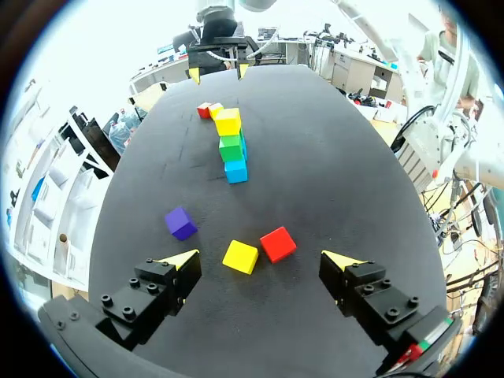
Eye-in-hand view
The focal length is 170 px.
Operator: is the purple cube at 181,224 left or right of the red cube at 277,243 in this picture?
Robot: left
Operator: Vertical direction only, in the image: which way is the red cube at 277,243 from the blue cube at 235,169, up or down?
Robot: down
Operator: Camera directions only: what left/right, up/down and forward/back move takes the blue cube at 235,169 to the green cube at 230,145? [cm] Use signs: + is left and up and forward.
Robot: [+0.5, +3.2, -1.6]
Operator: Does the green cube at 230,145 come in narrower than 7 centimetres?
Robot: yep
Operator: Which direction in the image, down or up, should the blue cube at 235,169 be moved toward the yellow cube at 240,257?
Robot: down
